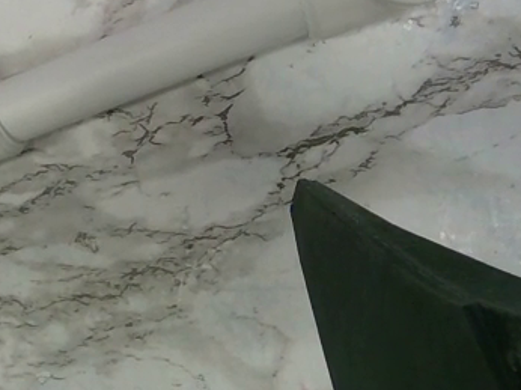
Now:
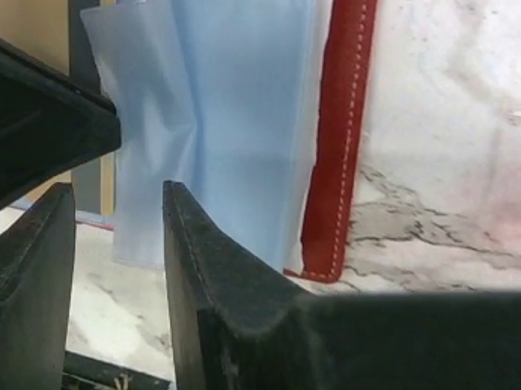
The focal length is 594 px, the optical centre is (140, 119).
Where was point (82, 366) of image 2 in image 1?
out of view
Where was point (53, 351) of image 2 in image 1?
on the gripper
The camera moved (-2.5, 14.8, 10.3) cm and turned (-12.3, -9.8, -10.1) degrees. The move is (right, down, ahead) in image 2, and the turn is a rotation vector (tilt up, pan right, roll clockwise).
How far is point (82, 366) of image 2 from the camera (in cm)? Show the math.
Match in image 1: out of view, so can't triangulate
Estimated depth ≈ 27.1 cm
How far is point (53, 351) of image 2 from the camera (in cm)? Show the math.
Match in image 1: it moves with the camera, so can't triangulate
Estimated depth ≈ 10.6 cm
